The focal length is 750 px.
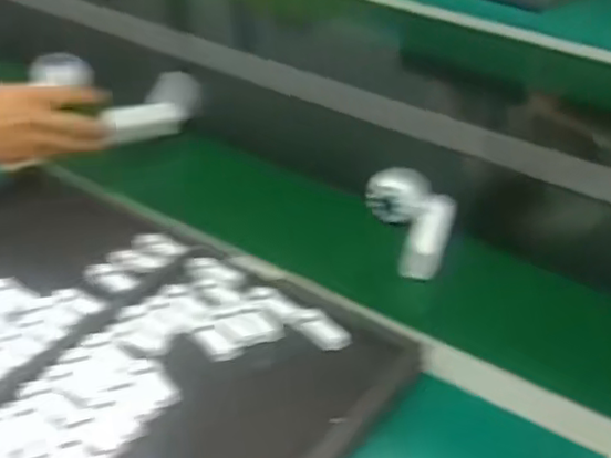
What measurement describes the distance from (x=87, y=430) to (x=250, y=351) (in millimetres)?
157

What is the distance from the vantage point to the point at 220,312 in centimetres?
74.6

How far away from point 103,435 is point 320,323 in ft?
0.72

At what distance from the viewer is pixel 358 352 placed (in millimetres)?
698

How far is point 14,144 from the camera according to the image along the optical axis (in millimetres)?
858

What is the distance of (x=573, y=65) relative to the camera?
1685 mm

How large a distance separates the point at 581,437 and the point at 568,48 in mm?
1222

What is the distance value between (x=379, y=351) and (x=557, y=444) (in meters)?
0.18

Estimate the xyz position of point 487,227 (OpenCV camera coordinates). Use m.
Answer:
(0.287, -0.003, 1.166)

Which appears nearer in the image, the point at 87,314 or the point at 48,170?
the point at 87,314

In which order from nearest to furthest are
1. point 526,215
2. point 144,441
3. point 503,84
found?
point 144,441, point 526,215, point 503,84

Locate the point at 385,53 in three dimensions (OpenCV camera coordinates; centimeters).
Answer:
(21.4, -46.1, 200.8)

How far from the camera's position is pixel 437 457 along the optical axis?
600mm

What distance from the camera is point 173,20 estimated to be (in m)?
1.90

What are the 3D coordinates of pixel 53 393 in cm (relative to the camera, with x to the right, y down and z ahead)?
(-21.7, 14.3, 66.3)

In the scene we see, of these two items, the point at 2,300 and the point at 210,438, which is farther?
the point at 2,300

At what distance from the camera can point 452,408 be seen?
2.046 ft

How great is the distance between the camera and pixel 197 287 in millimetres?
778

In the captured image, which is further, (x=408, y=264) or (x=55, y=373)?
(x=408, y=264)

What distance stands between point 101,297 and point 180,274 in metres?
0.08

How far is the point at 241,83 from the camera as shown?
1091mm

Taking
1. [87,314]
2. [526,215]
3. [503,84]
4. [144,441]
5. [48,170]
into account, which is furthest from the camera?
[503,84]

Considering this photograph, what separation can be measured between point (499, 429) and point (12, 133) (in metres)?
0.60
